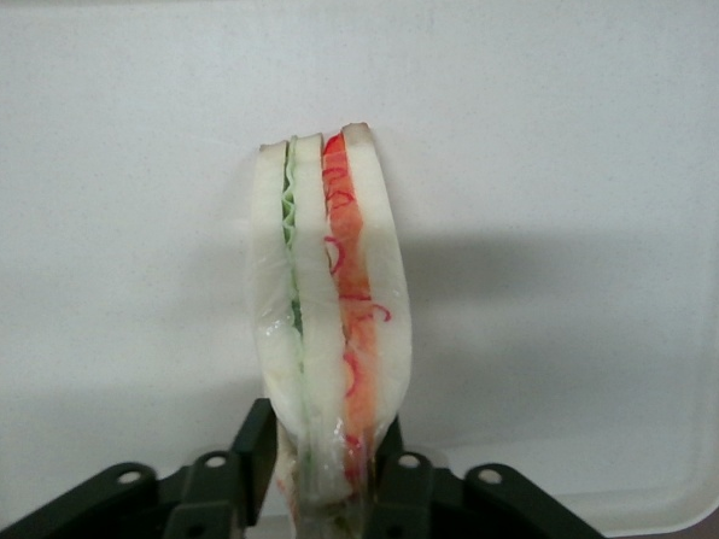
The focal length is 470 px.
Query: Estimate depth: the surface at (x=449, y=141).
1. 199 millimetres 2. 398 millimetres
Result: 1. 199 millimetres
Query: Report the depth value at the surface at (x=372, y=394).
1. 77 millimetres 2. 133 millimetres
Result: 2. 133 millimetres
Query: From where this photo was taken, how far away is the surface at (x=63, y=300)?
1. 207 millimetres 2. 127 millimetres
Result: 1. 207 millimetres
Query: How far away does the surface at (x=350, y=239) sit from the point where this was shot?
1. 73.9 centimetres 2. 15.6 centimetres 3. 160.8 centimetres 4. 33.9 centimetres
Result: 2. 15.6 centimetres
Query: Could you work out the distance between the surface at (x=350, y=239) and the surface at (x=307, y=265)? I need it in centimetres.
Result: 1.7 centimetres
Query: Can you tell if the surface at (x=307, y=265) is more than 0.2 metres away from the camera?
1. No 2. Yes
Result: 1. No
